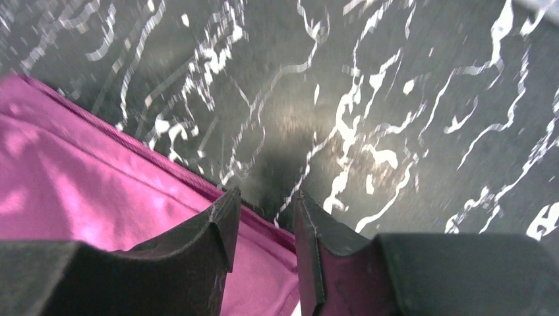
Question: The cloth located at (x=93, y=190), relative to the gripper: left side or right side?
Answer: left

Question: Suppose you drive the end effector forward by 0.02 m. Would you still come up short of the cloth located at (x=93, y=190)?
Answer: yes

